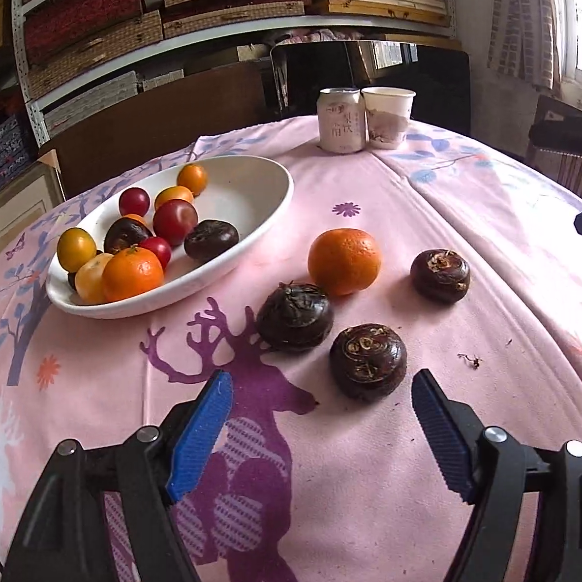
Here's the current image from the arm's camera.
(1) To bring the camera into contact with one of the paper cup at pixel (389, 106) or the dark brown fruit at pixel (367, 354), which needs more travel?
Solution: The paper cup
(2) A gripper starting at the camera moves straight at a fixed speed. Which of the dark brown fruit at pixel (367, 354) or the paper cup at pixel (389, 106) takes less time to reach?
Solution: The dark brown fruit
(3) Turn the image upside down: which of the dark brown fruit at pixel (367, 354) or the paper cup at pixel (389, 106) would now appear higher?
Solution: The dark brown fruit
